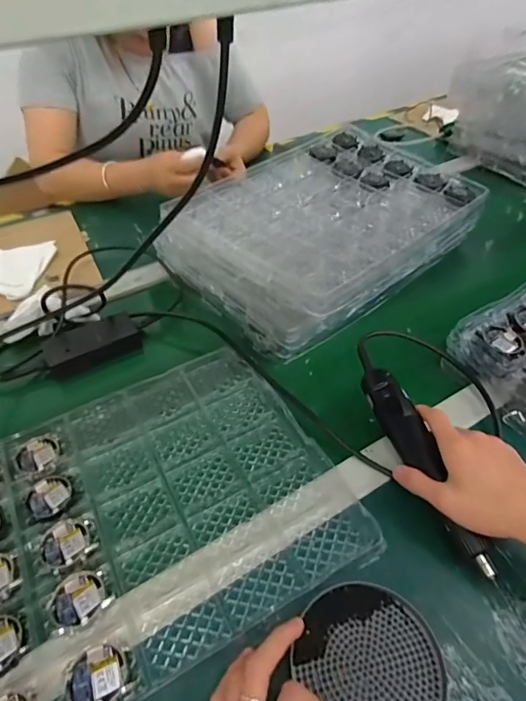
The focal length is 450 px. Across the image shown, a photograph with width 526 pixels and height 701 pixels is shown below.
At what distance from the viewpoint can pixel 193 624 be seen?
1.221 ft

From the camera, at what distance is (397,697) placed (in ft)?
1.101

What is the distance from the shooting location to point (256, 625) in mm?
372

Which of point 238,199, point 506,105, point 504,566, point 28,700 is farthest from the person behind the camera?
point 506,105

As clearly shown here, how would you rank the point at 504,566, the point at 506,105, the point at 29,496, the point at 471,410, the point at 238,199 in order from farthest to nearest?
1. the point at 506,105
2. the point at 238,199
3. the point at 471,410
4. the point at 29,496
5. the point at 504,566

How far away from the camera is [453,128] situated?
100.7cm

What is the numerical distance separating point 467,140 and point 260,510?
3.025 feet

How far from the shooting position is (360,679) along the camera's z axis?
34.3 cm

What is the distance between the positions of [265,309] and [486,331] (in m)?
0.267

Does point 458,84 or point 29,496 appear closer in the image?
point 29,496

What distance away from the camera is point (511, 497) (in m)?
0.363

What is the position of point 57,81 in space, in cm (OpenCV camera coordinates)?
(-38.8, -50.8, 84.9)

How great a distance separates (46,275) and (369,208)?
515mm

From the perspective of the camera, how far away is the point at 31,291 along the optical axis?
666 mm

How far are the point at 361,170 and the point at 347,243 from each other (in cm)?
23.2

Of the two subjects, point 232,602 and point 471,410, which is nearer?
point 232,602

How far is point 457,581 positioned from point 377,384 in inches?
7.75

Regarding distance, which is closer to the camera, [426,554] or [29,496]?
[426,554]

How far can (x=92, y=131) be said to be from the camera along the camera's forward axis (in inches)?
35.57

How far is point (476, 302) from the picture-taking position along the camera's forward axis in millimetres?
1091

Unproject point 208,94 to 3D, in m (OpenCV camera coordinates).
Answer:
(-0.119, -0.560, 0.985)

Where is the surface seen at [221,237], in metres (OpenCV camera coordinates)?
(-0.056, -0.150, 0.595)

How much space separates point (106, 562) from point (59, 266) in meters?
0.492
